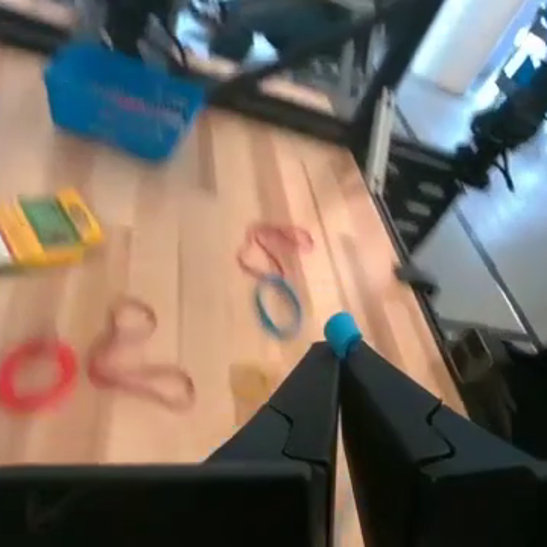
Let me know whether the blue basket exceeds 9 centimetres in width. yes
